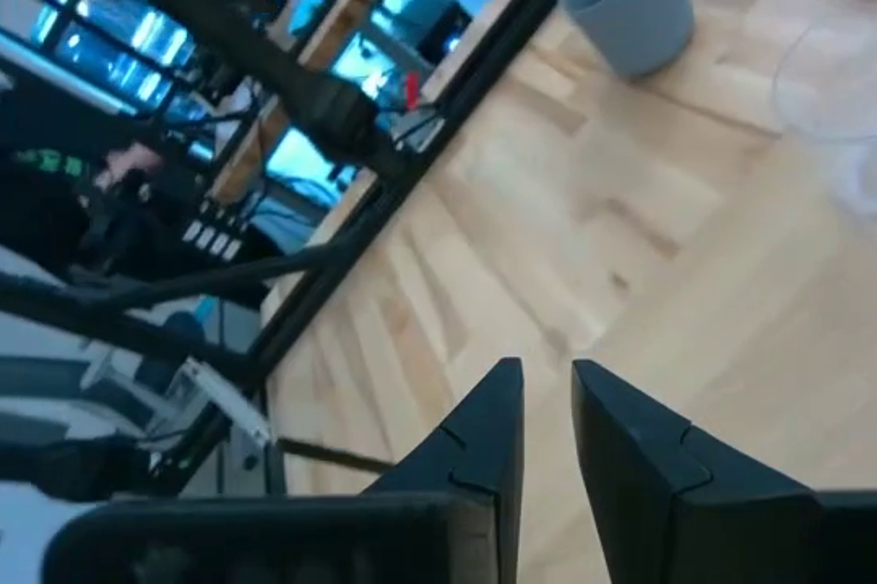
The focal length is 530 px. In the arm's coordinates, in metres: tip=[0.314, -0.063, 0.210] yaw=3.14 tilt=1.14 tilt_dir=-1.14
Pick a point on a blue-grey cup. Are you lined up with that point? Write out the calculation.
Blue-grey cup: pixel (635, 30)
Going straight down, the gripper lands at: (854, 536)
Gap right in the image ≈ -0.017 m
Gap up in the image ≈ 0.368 m
Image right, in the arm's axes = (cos(yaw), sin(yaw)) = (cos(3.14), sin(3.14)) = (-1.000, 0.002)
Image up, in the arm's axes = (-sin(yaw), cos(yaw)) = (-0.002, -1.000)
Move = gap right × image right + gap up × image up = -0.017 × (-1.000, 0.002) + 0.368 × (-0.002, -1.000) = (0.016, -0.368) m
Target = tip + move = (0.314, -0.063) + (0.016, -0.368) = (0.330, -0.431) m
Distance to move = √(0.016² + (-0.368)²) = 0.368 m
Lined up (within 0.02 m)? 0.368 ≥ 0.02, so no
